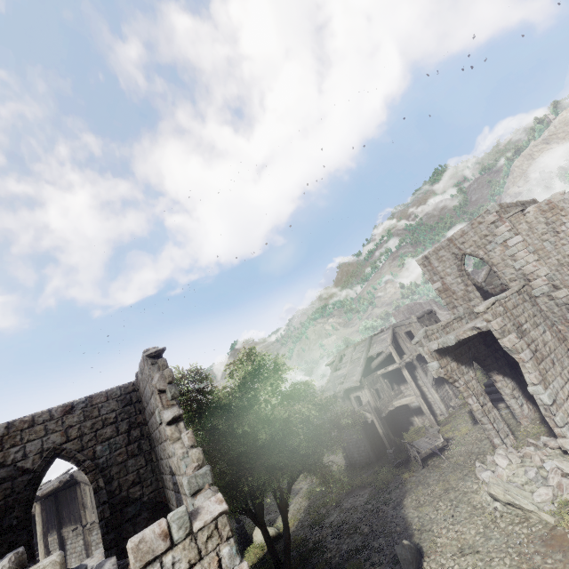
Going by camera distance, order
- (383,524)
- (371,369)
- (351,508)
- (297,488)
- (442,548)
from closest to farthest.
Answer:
(442,548) < (383,524) < (351,508) < (371,369) < (297,488)

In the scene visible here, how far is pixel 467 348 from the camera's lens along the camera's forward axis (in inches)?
639

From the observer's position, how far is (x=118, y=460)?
30.8 ft

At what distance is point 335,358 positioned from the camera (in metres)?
31.5

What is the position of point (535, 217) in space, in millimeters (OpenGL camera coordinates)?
(13311, 3557, -15078)

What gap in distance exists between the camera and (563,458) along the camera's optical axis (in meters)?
11.6

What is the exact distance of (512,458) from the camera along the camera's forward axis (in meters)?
12.2

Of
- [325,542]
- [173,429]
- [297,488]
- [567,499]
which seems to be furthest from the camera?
[297,488]

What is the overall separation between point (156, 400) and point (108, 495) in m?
4.30

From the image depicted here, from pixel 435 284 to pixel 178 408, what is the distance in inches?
735

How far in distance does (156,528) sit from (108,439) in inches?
236

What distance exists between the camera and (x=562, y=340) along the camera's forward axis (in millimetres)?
14438

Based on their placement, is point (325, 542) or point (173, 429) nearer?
point (173, 429)

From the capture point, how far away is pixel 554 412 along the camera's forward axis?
38.0ft

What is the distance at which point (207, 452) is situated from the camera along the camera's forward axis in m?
11.2

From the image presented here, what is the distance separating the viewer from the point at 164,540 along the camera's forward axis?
486cm

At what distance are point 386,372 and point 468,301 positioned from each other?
35.3ft

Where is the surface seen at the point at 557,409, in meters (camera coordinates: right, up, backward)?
(11.31, -5.17, -11.77)

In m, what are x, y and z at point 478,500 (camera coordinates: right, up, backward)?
(8.35, -9.27, -12.23)

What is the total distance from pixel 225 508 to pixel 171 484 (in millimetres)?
3341

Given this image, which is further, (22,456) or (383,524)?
(383,524)

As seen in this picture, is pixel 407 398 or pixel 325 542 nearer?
pixel 325 542

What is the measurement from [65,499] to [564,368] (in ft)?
96.8
